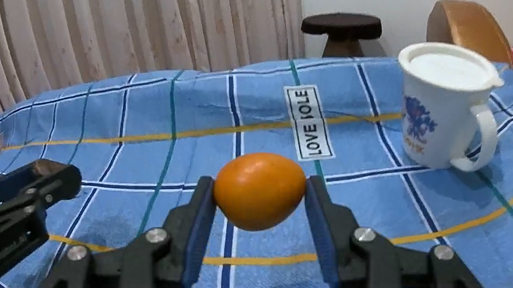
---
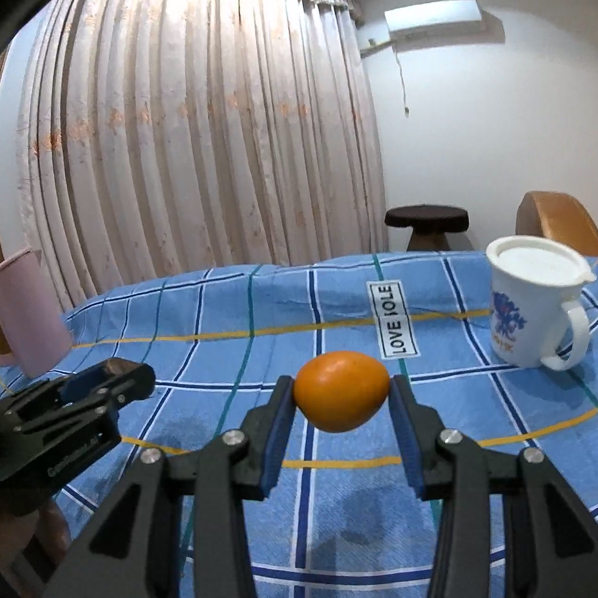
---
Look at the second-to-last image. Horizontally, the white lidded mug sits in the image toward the right.
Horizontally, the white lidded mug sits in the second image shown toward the right.
